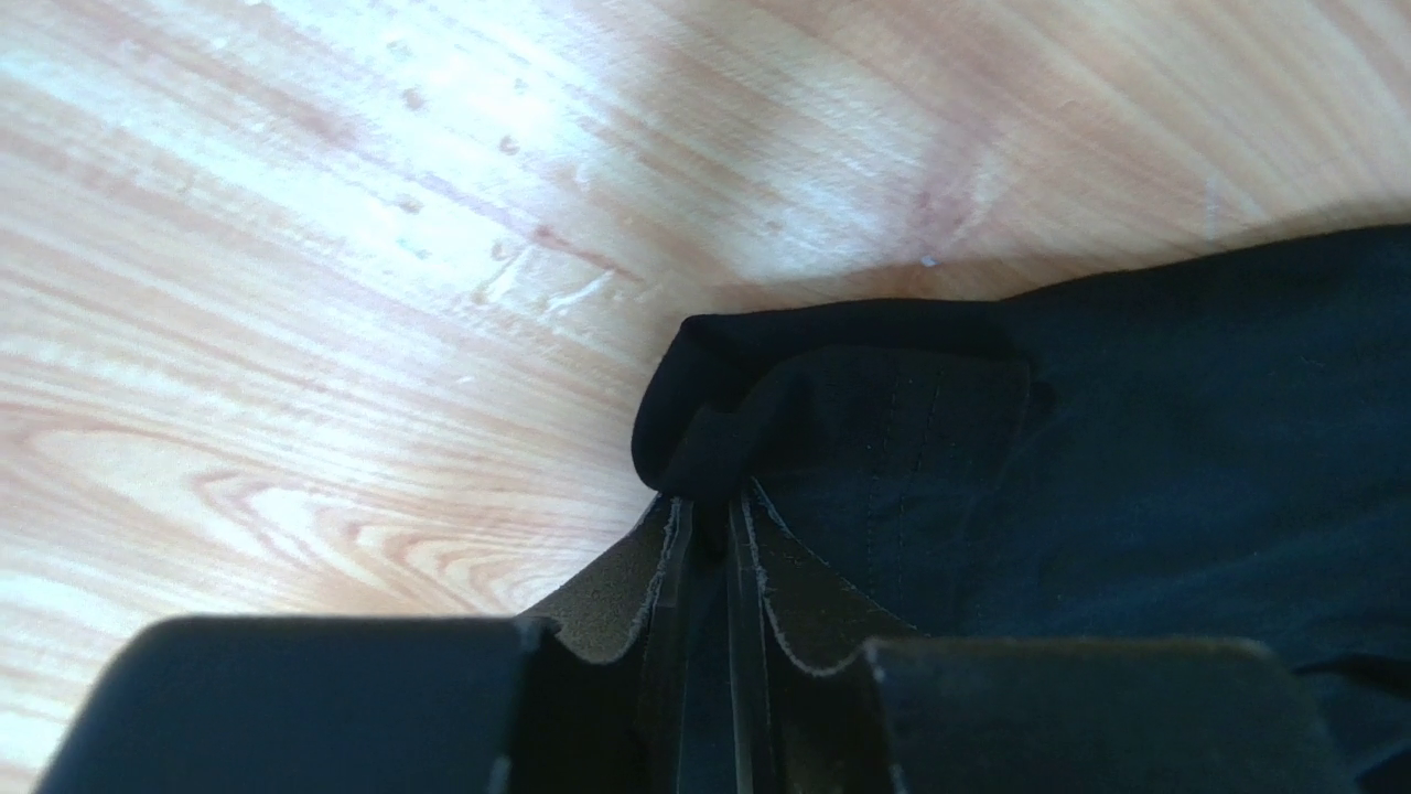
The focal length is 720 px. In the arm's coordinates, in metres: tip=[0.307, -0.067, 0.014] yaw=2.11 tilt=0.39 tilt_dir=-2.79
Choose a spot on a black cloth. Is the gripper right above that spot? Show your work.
Black cloth: pixel (1089, 459)
Spot straight below the gripper: (710, 479)
Offset right in the image: about 0.082 m
Offset up in the image: about 0.005 m
Image right, in the arm's axes = (cos(yaw), sin(yaw)) = (cos(2.11), sin(2.11)) = (-0.513, 0.858)
Image up, in the arm's axes = (-sin(yaw), cos(yaw)) = (-0.858, -0.513)
Move = offset right * image right + offset up * image up = 0.082 * (-0.513, 0.858) + 0.005 * (-0.858, -0.513) = (-0.046, 0.068) m
New position = tip + move = (0.307, -0.067) + (-0.046, 0.068) = (0.261, 0.001) m
Length of the move = sqrt((-0.046)^2 + 0.068^2) = 0.082 m
Lined up (within 0.02 m)? 0.082 >= 0.02, so no
